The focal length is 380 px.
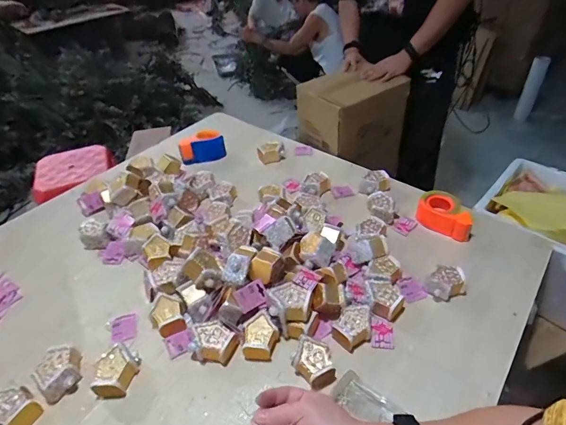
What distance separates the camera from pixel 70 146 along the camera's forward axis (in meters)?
2.368

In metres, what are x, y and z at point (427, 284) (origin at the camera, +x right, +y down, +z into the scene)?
(0.309, 0.153, 0.777)

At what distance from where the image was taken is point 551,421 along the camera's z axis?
1.100 feet

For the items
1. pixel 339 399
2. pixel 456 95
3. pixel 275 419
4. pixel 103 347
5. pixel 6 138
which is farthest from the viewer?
pixel 6 138

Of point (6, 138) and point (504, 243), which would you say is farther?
point (6, 138)

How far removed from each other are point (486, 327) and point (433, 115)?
133.0cm

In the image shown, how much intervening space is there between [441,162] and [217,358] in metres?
1.783

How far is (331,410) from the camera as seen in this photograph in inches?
14.80

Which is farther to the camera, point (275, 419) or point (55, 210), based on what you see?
point (55, 210)

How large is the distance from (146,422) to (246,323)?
224 mm

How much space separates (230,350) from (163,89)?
2056 mm

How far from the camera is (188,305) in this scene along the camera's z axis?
762mm

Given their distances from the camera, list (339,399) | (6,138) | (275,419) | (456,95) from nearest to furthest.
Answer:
(275,419) → (339,399) → (456,95) → (6,138)

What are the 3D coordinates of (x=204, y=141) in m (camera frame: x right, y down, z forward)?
(-0.235, -0.216, 1.179)

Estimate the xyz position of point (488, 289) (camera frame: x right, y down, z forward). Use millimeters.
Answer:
(442, 166, 770)

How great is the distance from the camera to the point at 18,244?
0.975 metres

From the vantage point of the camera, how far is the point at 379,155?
56.68 inches

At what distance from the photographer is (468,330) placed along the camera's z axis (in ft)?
2.381

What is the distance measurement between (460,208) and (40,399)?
958 millimetres

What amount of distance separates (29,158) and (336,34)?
1953mm

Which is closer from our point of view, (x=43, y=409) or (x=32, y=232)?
(x=43, y=409)

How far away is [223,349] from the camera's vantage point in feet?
2.289

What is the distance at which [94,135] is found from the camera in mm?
2336
